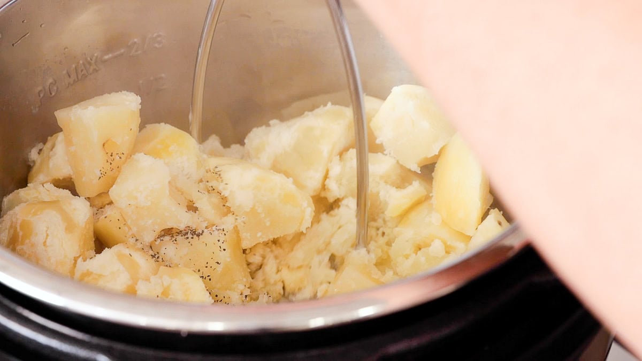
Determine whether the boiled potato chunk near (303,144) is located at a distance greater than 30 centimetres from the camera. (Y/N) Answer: Y
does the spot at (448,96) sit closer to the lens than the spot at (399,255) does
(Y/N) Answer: Y
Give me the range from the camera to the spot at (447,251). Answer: 36.2 centimetres
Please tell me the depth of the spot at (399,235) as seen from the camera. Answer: 37.7 centimetres
